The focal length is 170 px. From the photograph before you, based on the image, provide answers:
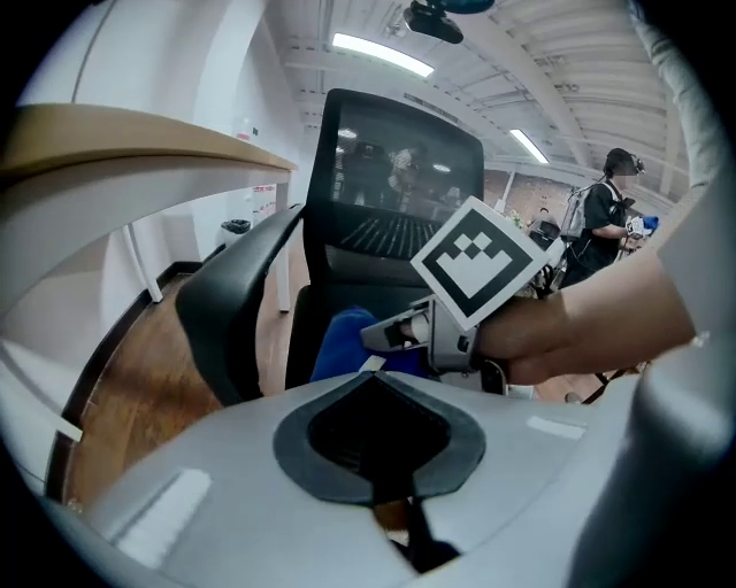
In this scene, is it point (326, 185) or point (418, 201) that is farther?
point (418, 201)

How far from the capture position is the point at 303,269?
4.678ft

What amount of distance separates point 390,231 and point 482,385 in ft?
1.263

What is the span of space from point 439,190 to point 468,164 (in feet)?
0.485

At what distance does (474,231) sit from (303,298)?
0.400 metres

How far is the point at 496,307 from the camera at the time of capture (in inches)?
3.42

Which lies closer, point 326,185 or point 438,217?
point 326,185

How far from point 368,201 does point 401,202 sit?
88 millimetres

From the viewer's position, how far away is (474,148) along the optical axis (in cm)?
40.4

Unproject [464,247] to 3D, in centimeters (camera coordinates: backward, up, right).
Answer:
(-10.2, 2.8, 6.1)

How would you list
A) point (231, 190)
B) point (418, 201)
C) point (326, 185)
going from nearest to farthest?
point (231, 190)
point (326, 185)
point (418, 201)

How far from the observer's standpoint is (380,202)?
15.28 inches

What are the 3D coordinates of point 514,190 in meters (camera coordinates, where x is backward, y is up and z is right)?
(-3.407, 2.669, 3.853)

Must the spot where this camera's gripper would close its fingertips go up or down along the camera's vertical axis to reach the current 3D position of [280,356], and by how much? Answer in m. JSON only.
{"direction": "down", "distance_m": 0.261}

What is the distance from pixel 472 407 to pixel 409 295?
18.69 inches

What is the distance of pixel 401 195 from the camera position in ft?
1.306

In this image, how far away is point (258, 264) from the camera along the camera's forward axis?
11.4cm

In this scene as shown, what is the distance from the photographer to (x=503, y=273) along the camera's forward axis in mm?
85

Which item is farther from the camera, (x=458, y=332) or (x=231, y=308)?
(x=458, y=332)

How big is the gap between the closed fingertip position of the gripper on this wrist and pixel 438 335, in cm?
4.6

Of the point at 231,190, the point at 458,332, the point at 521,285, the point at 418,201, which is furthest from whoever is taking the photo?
the point at 418,201

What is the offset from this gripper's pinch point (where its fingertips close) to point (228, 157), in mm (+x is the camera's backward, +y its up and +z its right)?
(-53, 235, -200)

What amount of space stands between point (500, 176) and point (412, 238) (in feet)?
18.899

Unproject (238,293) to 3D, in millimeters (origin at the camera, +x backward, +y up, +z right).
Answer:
(-88, -2, -76)

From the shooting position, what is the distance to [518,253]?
0.262ft

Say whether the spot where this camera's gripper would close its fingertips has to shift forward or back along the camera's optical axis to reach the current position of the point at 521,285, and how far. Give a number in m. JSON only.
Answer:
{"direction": "back", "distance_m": 0.032}

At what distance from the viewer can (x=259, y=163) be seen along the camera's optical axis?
0.879 ft
